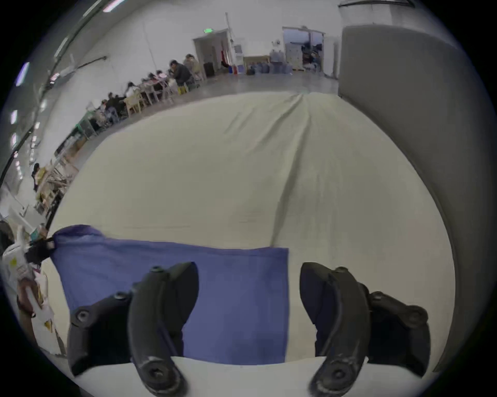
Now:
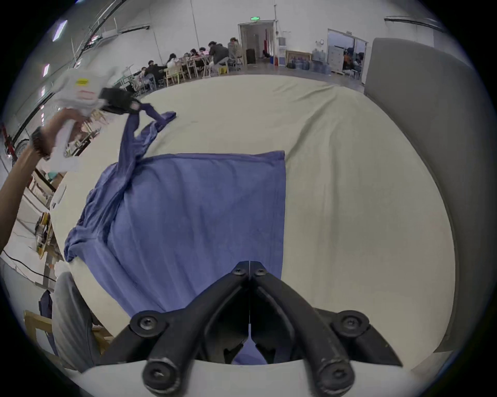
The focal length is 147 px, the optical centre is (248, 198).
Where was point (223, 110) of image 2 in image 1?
[153, 200]
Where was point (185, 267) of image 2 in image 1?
out of view
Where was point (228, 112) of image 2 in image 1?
[158, 206]
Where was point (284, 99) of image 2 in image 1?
[237, 150]
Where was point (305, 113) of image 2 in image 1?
[272, 186]
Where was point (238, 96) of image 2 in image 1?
[175, 156]
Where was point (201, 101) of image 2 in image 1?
[134, 172]
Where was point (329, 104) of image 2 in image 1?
[306, 139]
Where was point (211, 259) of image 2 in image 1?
out of view
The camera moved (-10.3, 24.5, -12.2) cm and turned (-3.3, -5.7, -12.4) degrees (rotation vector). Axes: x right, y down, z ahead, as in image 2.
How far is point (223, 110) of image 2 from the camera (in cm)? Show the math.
In image 1: (153, 200)
Lens distortion: too large to triangulate
Depth ≈ 44.6 cm
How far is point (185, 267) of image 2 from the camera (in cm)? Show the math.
In image 1: out of view, so can't triangulate
Depth ≈ 17.9 cm
